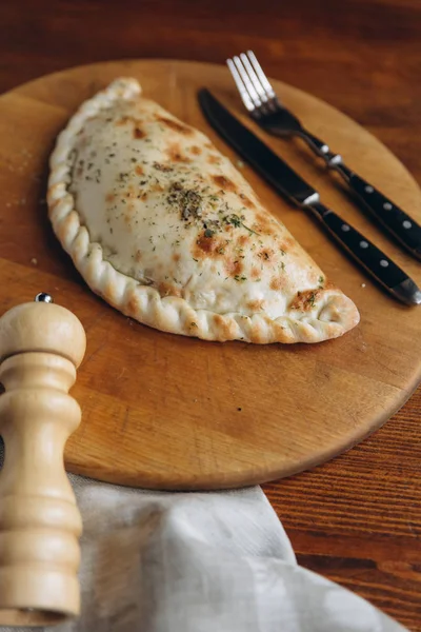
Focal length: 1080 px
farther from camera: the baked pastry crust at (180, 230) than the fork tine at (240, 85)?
No

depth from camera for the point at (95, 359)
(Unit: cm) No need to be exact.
About 60 cm.

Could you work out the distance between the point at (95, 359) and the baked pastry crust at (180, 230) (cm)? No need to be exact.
Close to 9 cm.

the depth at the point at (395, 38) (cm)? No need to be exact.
I'd estimate 89 cm.

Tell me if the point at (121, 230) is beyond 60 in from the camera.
No

